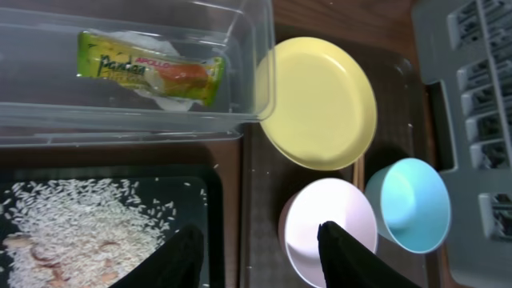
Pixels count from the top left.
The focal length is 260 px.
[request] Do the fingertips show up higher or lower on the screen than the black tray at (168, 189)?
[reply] lower
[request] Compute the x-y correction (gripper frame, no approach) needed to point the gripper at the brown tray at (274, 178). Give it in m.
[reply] right: 0.021 m and down: 0.109 m
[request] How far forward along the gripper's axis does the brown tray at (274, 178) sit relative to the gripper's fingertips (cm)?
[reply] about 20.2 cm
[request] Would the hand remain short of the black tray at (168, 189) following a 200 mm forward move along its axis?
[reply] no
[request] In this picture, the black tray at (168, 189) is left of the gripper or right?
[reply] left
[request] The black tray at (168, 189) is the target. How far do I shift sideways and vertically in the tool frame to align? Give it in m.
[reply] left: 0.097 m and down: 0.095 m
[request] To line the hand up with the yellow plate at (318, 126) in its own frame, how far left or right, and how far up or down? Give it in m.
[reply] right: 0.083 m and down: 0.063 m
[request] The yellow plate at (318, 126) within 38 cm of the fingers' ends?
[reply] yes
